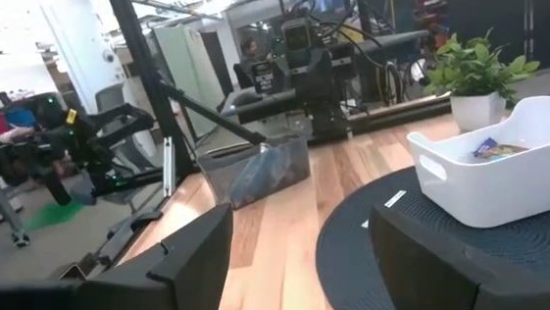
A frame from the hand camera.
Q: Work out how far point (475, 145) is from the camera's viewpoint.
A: 44.6 centimeters.
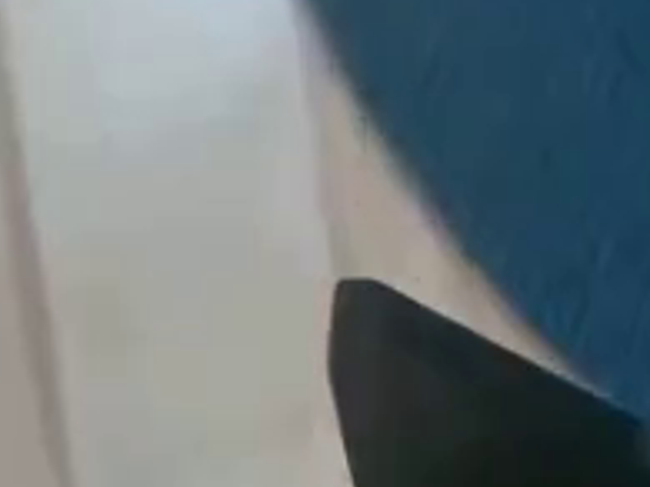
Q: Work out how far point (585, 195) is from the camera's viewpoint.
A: 18.6 centimeters.
